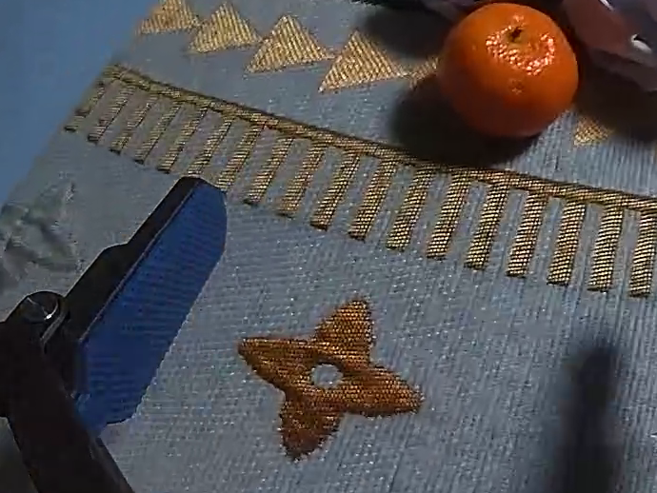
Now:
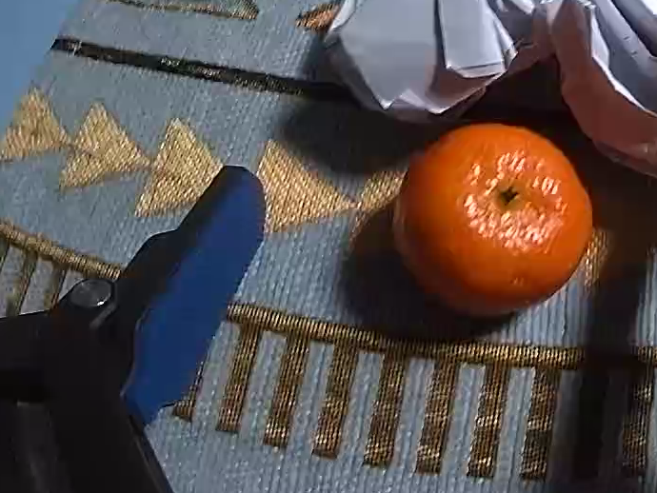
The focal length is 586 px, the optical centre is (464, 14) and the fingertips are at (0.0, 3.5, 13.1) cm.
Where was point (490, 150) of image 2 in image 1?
[507, 12]
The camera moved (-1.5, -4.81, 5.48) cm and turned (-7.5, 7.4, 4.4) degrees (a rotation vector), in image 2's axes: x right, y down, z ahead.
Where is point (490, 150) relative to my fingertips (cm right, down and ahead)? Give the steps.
Match in image 1: (507, 12)
Lens distortion: small
Without the rotation = (507, 12) rotated by (7.5, -7.4, -4.4) degrees = (428, -66)
Parallax in y = -66 - 150 = -216 px
Pixels from centre = -66 - 14 = -80 px
Depth = (focal length × move down - pixels from centre × move ahead) / parallax = (586 × (-4.81) - (-80) × 5.48) / (-216) = (-2818.66 - (-438.4)) / (-216) = -2380.26 / (-216) = 11.0 cm
Right of the camera = (x - centre x) × depth / focal length = (490 - 464) × 11.0 / 586 = 0.5 cm
Down from the camera = (y - centre y) × depth / focal length = (150 - 14) × 11.0 / 586 = 2.6 cm
From the fingertips = (right, down, depth) - fingertips = (0.5, 2.6, 11.0) - (0.0, 3.5, 13.1) = (0.5, -0.9, -2.1) cm
Between the fingers? maybe
